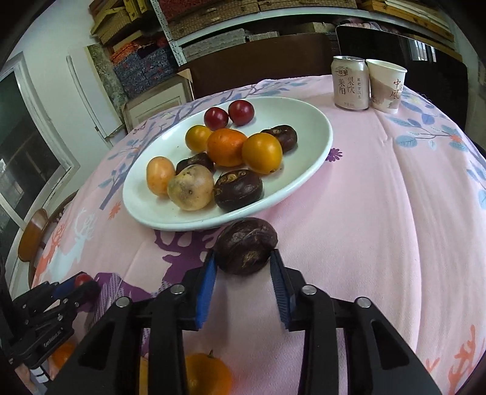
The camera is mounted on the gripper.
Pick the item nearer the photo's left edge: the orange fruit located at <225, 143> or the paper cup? The orange fruit
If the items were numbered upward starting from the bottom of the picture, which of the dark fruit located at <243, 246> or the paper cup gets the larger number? The paper cup
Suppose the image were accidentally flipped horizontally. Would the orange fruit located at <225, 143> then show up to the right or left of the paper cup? Right
